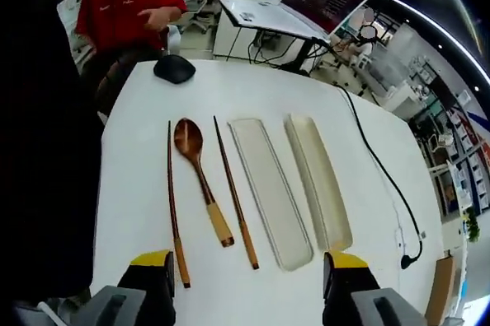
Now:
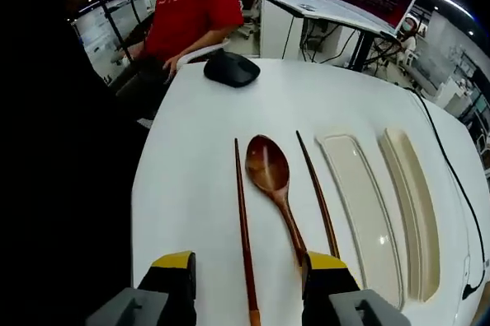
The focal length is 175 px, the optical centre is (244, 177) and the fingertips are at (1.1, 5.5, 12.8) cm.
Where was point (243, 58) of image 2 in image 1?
[185, 61]
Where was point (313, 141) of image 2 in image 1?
[226, 123]
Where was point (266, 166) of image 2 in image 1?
[186, 138]
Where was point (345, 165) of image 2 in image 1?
[248, 139]
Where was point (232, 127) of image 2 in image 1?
[168, 112]
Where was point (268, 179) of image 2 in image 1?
[187, 146]
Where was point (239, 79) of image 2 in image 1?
[178, 78]
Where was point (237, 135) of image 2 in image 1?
[171, 118]
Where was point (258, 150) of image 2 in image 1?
[182, 127]
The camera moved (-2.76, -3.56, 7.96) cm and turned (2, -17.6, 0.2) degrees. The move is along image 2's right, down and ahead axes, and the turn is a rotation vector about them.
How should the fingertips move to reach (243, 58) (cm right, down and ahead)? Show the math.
In image 1: (185, 61)
Lens distortion: too large to triangulate
Depth by eye ≈ 23.2 cm
Right of the camera ≈ -0.2 cm
Down from the camera ≈ -18.9 cm
From the fingertips = (right, down, depth) - fingertips = (-0.2, -18.9, 23.2) - (1.1, 5.5, 12.8) = (-1.3, -24.4, 10.4) cm
Between the fingers? no
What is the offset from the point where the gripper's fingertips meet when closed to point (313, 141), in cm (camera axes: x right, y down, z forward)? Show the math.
In image 1: (226, 123)
Lens distortion: too large to triangulate
Depth by eye ≈ 19.1 cm
Right of the camera ≈ 8.1 cm
Down from the camera ≈ -4.2 cm
From the fingertips = (right, down, depth) - fingertips = (8.1, -4.2, 19.1) - (1.1, 5.5, 12.8) = (7.0, -9.7, 6.3) cm
Between the fingers? no
